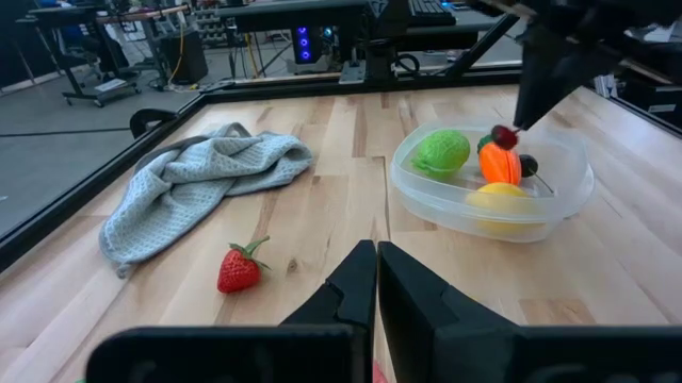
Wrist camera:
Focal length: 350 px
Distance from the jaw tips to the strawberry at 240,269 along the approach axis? 13.9 centimetres in the pointing direction.
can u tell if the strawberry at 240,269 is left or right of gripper That's left.
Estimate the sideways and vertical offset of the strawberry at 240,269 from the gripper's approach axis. It's 9.3 centimetres left and 9.3 centimetres down in the gripper's frame.
